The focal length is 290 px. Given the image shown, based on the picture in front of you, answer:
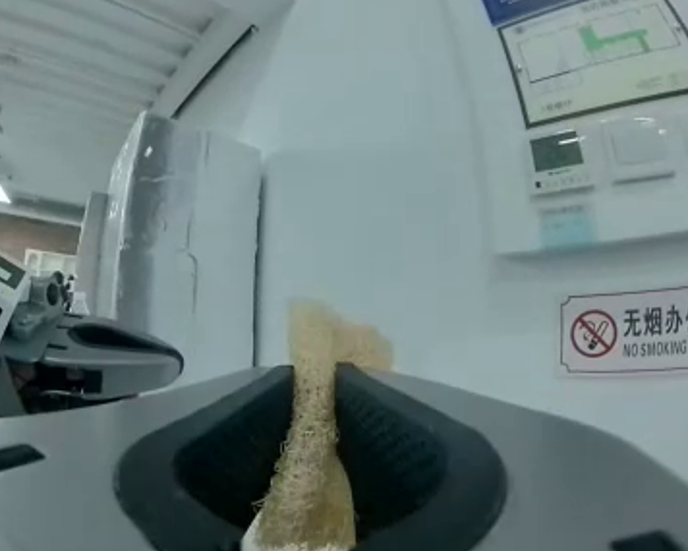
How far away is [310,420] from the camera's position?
107 mm

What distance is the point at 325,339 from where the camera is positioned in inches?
4.58

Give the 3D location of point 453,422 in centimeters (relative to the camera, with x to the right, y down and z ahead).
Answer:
(2.9, 3.9, 7.3)

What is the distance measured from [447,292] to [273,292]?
458mm

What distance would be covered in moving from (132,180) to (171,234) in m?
0.151

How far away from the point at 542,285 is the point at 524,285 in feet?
0.084

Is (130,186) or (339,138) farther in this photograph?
(339,138)

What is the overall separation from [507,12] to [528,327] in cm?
53.0

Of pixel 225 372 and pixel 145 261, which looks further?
pixel 225 372

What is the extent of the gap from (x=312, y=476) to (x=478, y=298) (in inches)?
16.53

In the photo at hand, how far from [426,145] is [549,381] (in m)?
0.443

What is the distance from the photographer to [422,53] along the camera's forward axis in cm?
50.4

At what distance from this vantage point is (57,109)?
143.7cm

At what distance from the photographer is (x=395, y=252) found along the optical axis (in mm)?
553

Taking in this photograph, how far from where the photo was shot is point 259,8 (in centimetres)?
83.0

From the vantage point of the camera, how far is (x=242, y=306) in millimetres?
747

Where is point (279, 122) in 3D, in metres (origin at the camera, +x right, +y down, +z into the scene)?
(-0.197, -0.469, 0.804)

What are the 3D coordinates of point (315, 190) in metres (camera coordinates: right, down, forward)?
(-0.067, -0.207, 0.690)

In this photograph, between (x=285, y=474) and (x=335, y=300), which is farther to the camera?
(x=335, y=300)

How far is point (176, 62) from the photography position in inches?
52.46

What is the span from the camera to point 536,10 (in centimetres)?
32.4

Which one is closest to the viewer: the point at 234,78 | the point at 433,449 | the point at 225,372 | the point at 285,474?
the point at 433,449

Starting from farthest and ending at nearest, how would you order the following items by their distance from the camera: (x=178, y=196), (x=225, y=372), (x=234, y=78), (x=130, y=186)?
1. (x=234, y=78)
2. (x=225, y=372)
3. (x=178, y=196)
4. (x=130, y=186)
